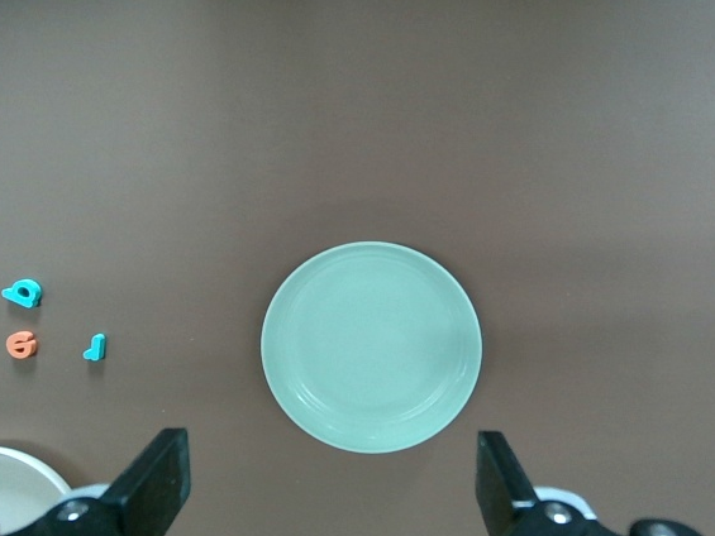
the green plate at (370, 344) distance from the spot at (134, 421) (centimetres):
26
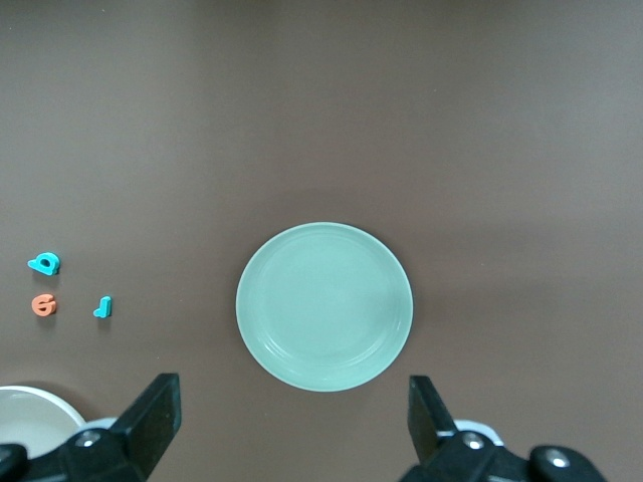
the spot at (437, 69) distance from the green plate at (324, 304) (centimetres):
29
